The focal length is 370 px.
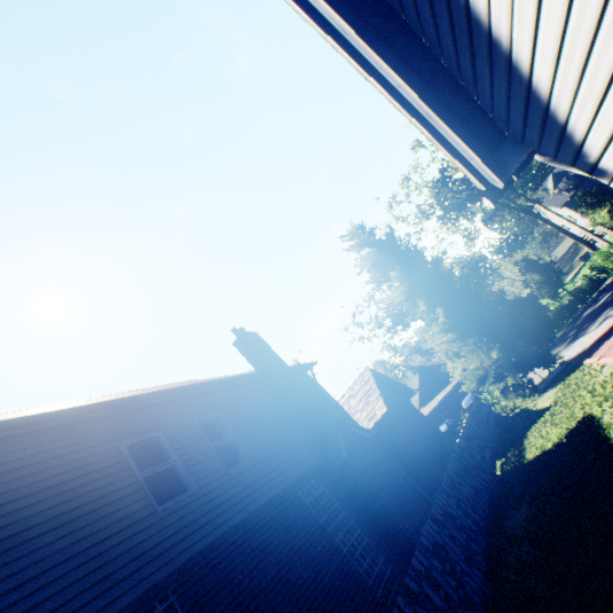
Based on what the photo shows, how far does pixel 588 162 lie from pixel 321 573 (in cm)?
868

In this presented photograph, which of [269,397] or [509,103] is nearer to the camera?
[509,103]

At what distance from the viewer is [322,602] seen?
748 cm

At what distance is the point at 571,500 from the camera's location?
5.77 meters

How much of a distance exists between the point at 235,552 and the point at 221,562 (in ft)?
1.20

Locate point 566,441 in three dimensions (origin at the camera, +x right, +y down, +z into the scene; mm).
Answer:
(5311, 2746, 7687)

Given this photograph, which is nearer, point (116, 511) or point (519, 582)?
point (519, 582)

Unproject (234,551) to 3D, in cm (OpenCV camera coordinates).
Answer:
(-138, 465, 717)

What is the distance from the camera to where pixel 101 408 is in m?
7.42

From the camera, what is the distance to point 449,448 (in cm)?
1697

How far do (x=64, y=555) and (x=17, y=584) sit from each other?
615 mm

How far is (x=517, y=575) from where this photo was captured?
5.52 meters

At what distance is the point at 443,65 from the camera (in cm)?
320

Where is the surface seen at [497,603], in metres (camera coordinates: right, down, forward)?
(2.65, 4.11, 5.31)

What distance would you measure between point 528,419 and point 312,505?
31.1 feet

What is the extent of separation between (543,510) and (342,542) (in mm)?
4720

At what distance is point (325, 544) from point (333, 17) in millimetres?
9759

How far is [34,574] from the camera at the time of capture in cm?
510

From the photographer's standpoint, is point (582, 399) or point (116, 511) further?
point (582, 399)

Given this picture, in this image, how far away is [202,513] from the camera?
7.39 meters

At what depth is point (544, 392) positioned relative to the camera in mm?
17033

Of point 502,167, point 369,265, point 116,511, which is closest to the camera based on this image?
point 502,167

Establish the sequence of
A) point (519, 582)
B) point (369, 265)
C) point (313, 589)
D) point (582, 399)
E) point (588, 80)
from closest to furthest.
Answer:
point (588, 80), point (519, 582), point (313, 589), point (582, 399), point (369, 265)
